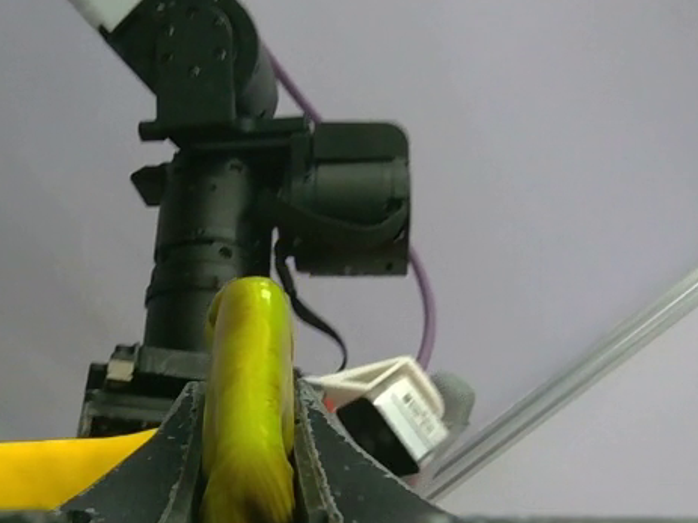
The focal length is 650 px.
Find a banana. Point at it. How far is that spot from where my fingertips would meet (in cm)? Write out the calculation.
Where the fingertips would meet: pixel (250, 392), depth ≈ 15.0 cm
Banana: pixel (249, 413), depth ≈ 10.3 cm
Forward = object depth − fingertip depth = 10.3 − 15.0 = -4.7 cm
Right of the fingertips ≈ 0.0 cm
Down from the fingertips ≈ -0.2 cm
Total distance = √(forward² + right² + down²) = √((-4.7)² + 0.0² + (-0.2)²) = 4.7 cm
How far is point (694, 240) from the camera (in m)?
0.84
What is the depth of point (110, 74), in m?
0.66
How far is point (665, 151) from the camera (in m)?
0.79
